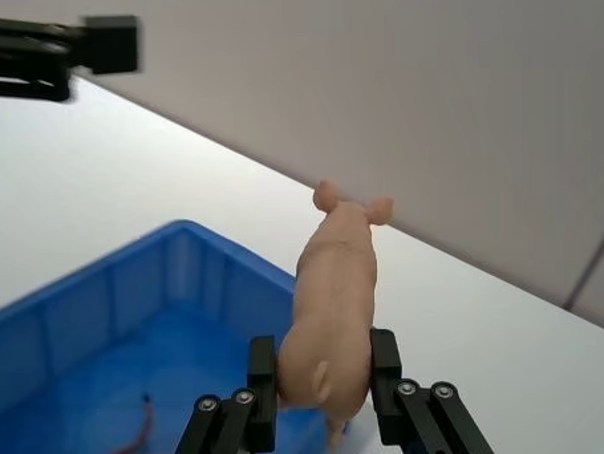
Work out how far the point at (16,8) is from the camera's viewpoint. 791 mm
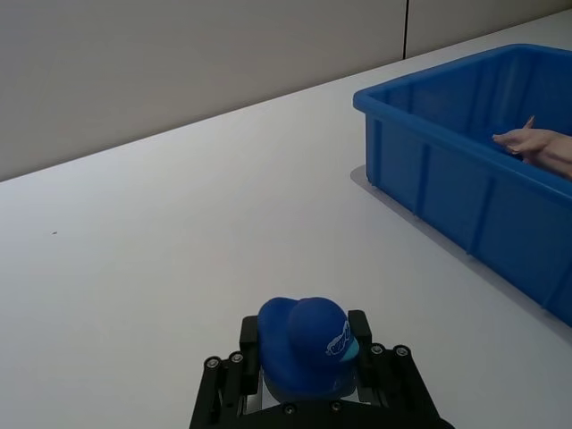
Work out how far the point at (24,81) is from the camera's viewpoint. 340 mm
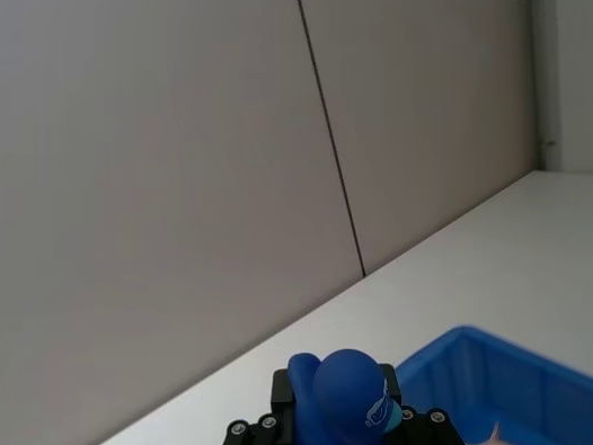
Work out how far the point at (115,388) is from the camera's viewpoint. 432 mm
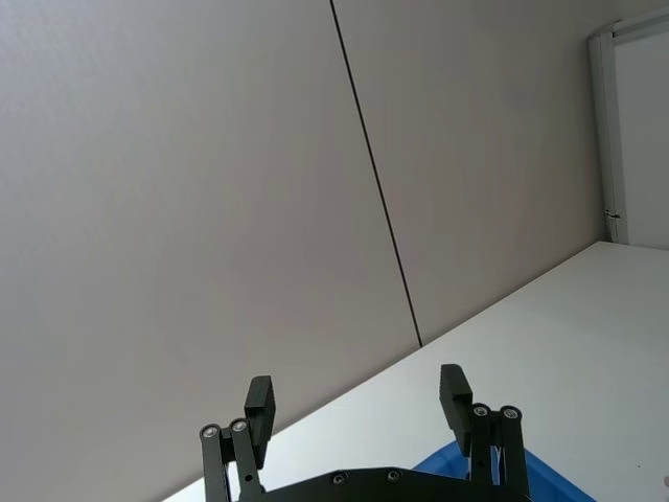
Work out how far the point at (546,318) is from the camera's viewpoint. 576 mm
